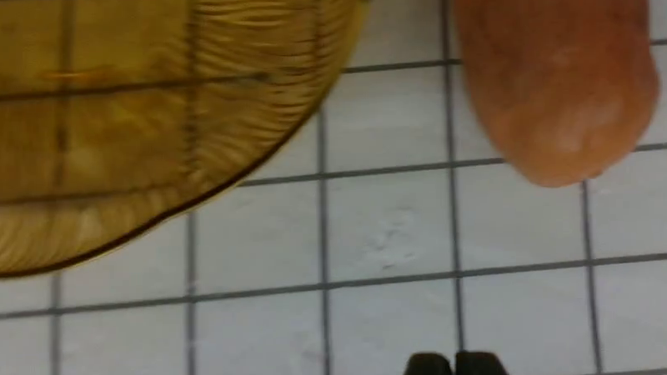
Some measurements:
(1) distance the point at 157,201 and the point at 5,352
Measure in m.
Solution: 0.080
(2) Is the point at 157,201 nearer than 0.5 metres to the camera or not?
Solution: Yes.
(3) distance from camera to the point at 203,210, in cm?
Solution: 28.5
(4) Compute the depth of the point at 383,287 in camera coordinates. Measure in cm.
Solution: 27.3
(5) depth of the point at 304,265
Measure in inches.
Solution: 10.9
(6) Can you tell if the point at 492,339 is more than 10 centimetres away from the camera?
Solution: Yes.
